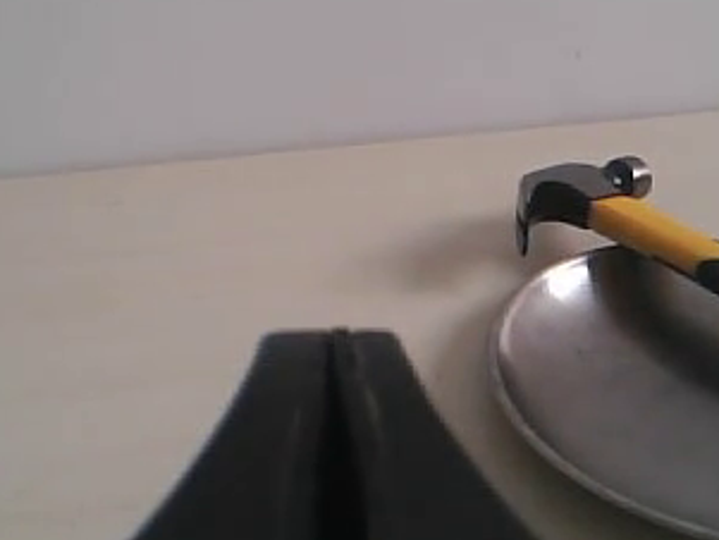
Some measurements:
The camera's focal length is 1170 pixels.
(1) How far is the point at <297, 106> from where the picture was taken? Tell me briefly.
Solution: The camera is separated from the point at <297, 106> by 68.4 cm.
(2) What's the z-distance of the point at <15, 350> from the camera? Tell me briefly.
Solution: From the lens, the point at <15, 350> is about 52.8 cm away.
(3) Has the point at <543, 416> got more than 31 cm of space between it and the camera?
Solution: Yes.
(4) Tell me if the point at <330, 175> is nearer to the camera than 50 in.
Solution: Yes.
